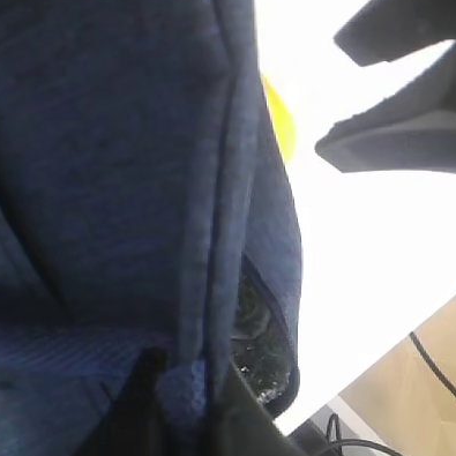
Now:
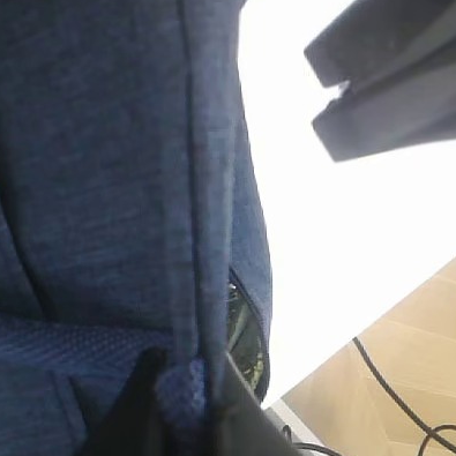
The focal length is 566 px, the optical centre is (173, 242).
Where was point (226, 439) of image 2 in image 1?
on the gripper
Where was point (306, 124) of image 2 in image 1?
[348, 103]
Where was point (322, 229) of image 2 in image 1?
[369, 218]
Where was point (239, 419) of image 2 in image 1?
on the gripper
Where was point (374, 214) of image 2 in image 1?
[427, 198]
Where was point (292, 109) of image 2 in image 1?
[332, 87]
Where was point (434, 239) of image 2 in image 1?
out of view
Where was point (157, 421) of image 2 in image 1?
on the gripper
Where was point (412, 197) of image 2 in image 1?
out of view
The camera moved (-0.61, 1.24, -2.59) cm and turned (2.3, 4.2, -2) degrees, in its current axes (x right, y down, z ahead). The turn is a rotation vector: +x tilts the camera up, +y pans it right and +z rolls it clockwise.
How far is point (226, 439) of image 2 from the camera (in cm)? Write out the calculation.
In image 1: it moves with the camera, so can't triangulate
Depth by eye ~ 8.3 cm
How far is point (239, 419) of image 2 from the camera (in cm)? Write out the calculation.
In image 1: it moves with the camera, so can't triangulate
Depth by eye ~ 8.9 cm
